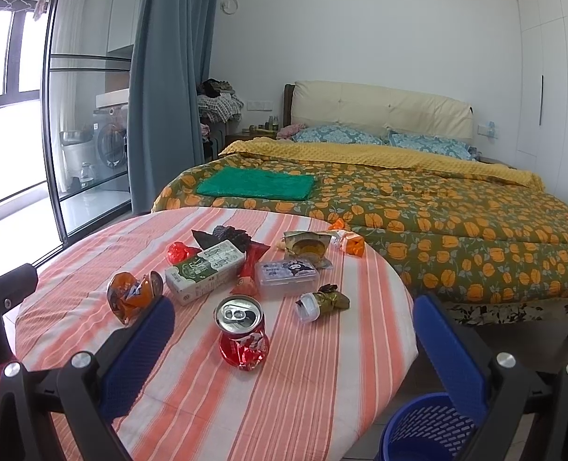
- Which is further off, point (496, 328) or point (324, 432)? Tell me briefly.
- That's point (496, 328).
- Of point (499, 347) and point (423, 400), is the latter farther from the camera? Reply YES or NO.
- NO
- Compute the depth of point (371, 384) in camera coordinates. In millimetres, please. Tell me briefly.
- Estimated at 272 mm.
- Depth to point (445, 38), please. In millimetres, please. Tell me briefly.
- That's 1888 mm.
- Judging from the image, how far is point (324, 432) from point (423, 400)? In millimetres, please. Tell me briefly.
- Somewhere around 356 mm.
- Point (496, 328) is how far from point (371, 384)? In millimetres, please. Tell me briefly.
- My estimate is 1002 mm.
